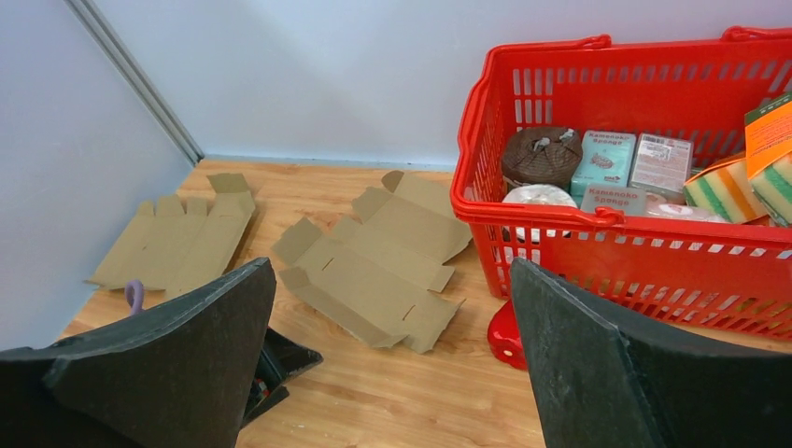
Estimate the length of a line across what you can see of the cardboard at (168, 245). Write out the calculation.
True size ≈ 34.1 cm
Opposite edges: (92, 275), (252, 213)
Size in pixels = √((252 - 92)² + (275 - 213)²) = 172 px
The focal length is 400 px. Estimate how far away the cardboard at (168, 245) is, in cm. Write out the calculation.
Distance from the camera = focal length · true size / size in pixels = 400 · 34.1 / 172 = 79.3 cm
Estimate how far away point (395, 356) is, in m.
0.566
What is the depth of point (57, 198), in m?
0.747
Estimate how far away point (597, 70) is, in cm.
55.4
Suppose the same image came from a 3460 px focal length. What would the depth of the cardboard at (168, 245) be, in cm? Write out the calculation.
Distance from the camera = focal length · true size / size in pixels = 3460 · 34.1 / 172 = 686.0 cm
